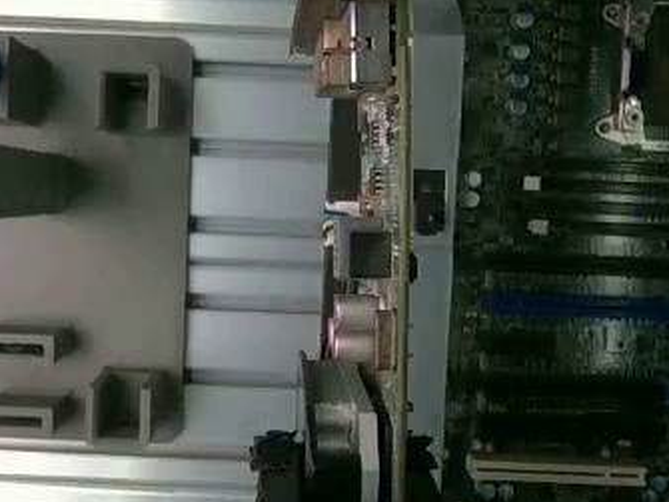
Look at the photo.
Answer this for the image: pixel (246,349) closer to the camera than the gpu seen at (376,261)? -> nope
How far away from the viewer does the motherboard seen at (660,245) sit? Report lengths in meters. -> 0.39 m
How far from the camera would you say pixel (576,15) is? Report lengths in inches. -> 15 in
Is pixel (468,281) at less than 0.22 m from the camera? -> nope
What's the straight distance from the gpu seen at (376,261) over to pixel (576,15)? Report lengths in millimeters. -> 284 mm
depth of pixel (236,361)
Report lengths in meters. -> 0.41 m
